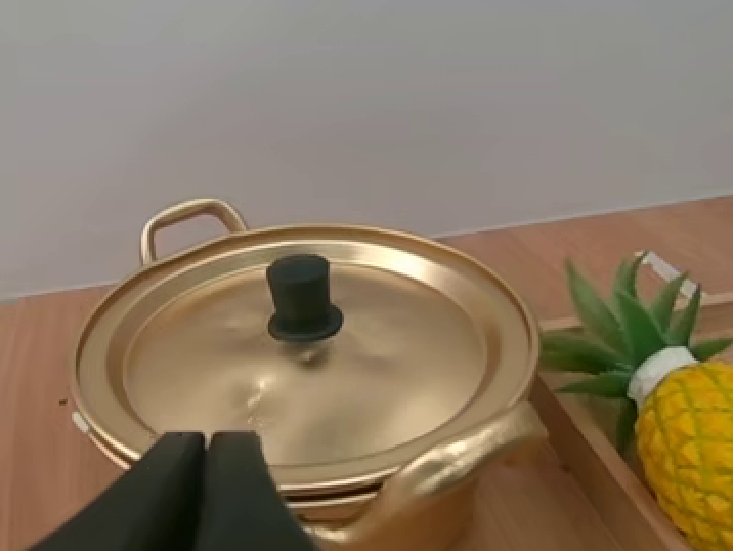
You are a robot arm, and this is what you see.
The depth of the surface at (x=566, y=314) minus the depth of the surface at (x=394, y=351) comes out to 0.16 m.
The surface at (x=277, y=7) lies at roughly 0.44 m from the camera.
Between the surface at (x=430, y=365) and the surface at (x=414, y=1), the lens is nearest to the surface at (x=430, y=365).
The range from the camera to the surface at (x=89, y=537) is 0.08 m.
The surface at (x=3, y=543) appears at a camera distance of 0.30 m.
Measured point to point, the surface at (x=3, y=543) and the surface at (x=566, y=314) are 0.30 m apart.
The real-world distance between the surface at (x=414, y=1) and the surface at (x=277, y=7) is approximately 0.08 m.
